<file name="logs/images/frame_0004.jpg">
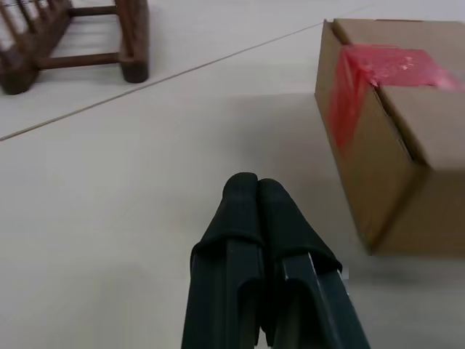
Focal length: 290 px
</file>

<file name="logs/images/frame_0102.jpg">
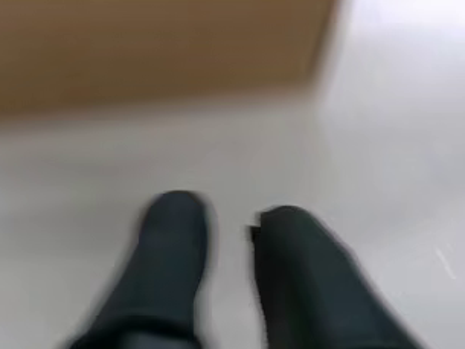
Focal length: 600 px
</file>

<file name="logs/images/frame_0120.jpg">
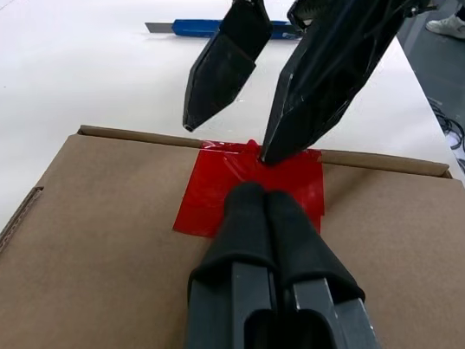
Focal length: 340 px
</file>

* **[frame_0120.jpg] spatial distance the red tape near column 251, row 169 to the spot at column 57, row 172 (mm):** 71
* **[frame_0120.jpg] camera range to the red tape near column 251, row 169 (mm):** 124
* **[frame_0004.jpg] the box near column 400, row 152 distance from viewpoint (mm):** 105
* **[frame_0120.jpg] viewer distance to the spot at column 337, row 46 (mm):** 107
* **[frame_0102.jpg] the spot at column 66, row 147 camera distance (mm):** 212
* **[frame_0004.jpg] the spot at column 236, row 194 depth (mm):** 80
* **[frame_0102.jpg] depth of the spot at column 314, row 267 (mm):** 79
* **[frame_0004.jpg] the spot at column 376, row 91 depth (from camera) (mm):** 131
